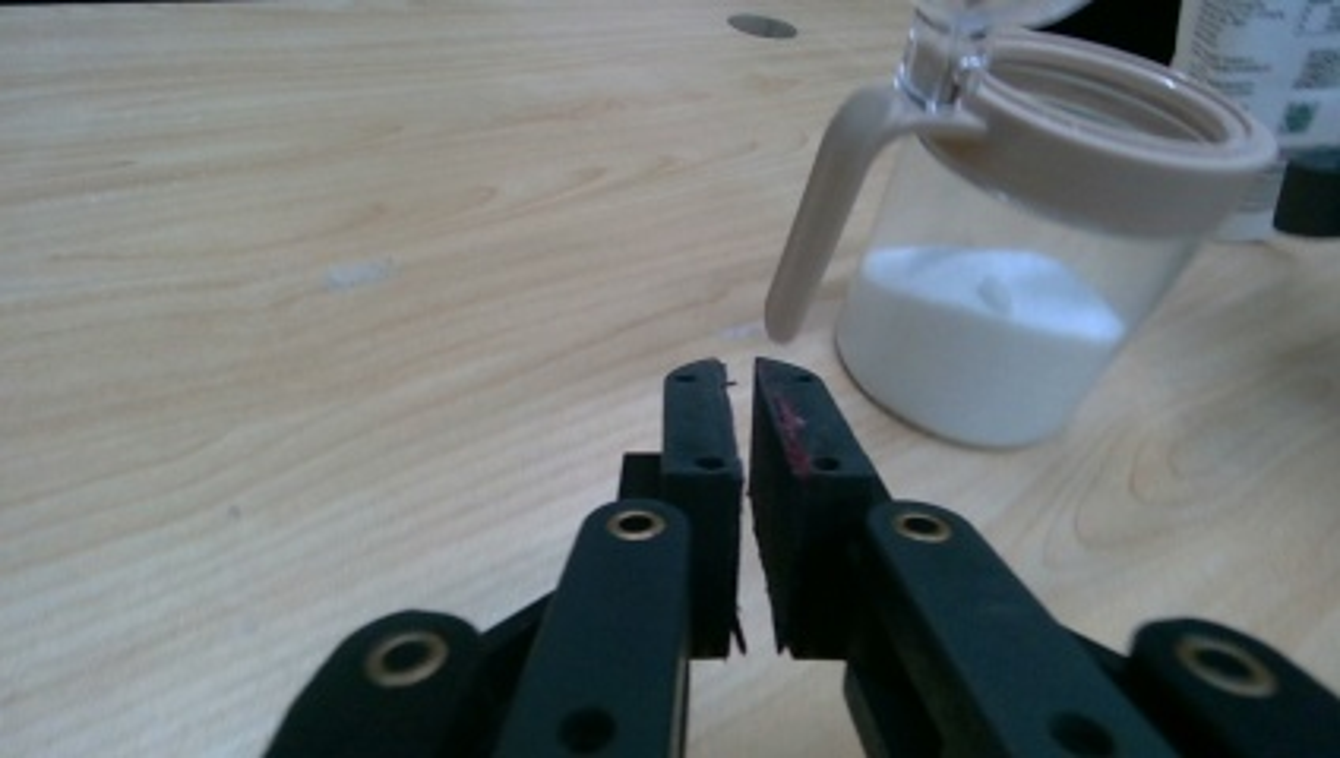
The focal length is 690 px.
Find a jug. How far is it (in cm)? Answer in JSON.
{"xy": [1076, 159], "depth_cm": 14.3}
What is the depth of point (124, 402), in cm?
17.5
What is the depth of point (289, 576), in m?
0.148
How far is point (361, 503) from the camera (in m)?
0.163
